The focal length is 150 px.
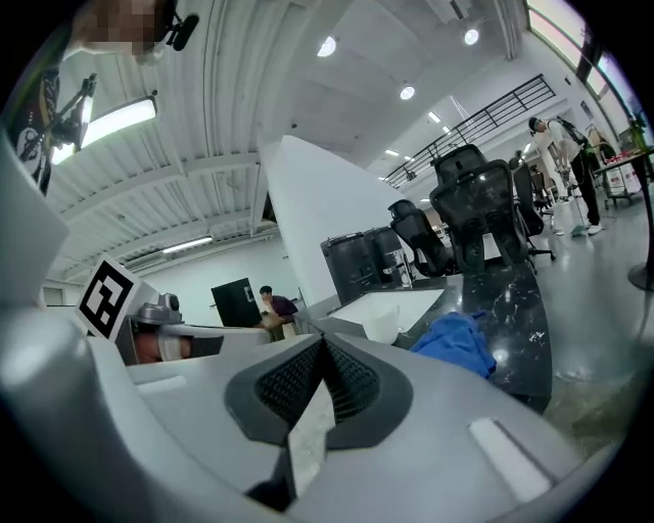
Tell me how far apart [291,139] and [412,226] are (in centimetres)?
300.4

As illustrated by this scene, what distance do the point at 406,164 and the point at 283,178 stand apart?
5747 millimetres

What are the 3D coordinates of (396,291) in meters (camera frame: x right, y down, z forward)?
(0.333, 0.153, 0.676)

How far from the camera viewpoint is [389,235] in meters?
2.211

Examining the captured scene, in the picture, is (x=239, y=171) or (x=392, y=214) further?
(x=239, y=171)

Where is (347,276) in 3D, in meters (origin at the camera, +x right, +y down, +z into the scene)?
(0.245, 0.194, 1.694)

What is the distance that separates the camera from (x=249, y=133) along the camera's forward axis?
4.806 ft

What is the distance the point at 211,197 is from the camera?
2.312 m

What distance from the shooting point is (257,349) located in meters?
0.077

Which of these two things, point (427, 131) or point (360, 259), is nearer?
point (360, 259)

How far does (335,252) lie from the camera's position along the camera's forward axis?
174.2cm

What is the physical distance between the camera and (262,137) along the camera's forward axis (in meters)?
1.437

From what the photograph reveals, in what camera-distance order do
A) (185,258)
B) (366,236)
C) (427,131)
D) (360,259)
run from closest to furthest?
(360,259) < (366,236) < (185,258) < (427,131)

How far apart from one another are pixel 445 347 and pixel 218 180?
9.783 feet

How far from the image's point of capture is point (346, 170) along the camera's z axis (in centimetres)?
314.4

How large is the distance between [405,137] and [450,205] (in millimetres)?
5847

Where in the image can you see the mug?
(385,323)

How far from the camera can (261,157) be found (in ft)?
5.460
